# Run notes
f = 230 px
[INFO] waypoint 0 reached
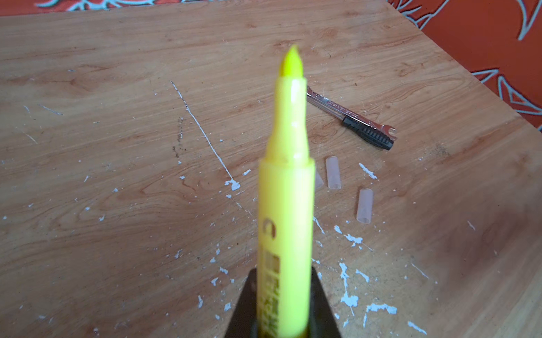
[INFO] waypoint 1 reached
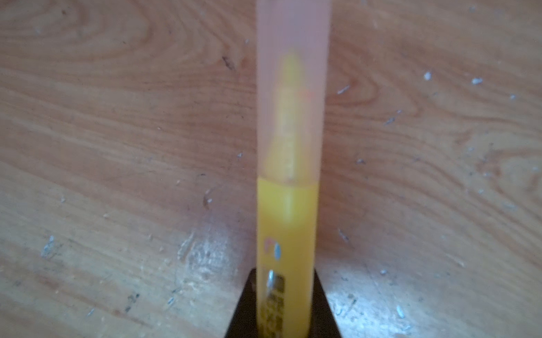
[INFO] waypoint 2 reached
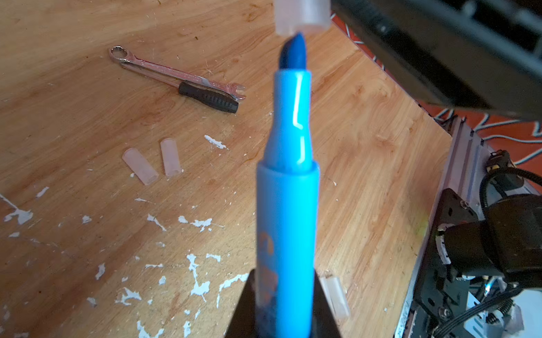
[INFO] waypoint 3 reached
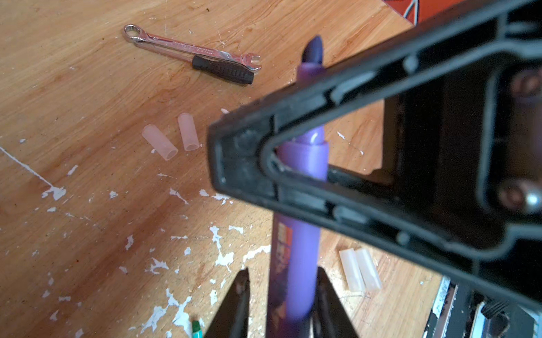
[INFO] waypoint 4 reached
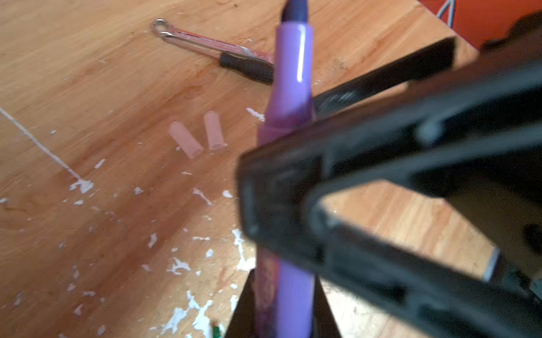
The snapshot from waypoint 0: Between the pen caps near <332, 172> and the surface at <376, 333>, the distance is 6in.
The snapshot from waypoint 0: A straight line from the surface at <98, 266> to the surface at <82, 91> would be 8in long.
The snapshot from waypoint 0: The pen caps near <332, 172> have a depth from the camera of 11in.
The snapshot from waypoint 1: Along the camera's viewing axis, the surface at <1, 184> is 5in out.
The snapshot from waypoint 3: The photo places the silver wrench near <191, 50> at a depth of 11in.
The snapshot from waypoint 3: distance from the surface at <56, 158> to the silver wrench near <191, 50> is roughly 7in
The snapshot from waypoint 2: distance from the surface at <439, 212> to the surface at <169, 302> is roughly 15in
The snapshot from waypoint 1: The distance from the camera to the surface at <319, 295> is 3in.
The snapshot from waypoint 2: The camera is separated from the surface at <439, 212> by 14in.
